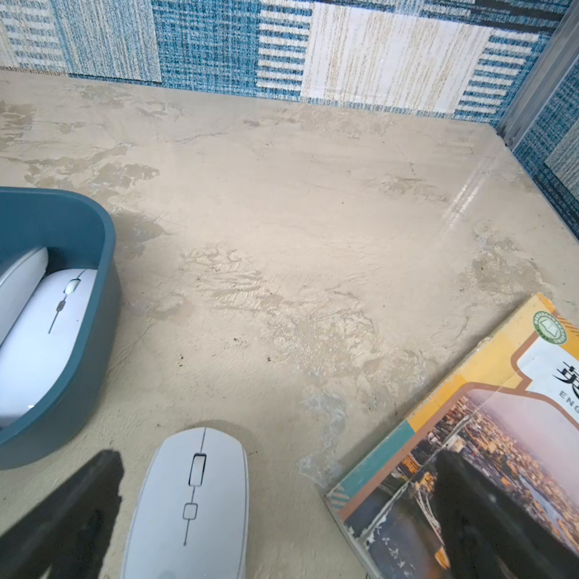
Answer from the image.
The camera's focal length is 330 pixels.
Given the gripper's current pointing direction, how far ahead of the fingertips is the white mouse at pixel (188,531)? 1.1 inches
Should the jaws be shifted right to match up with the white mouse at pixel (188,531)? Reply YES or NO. NO
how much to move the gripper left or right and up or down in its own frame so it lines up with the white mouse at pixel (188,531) left 1.7 inches and down 3.2 inches
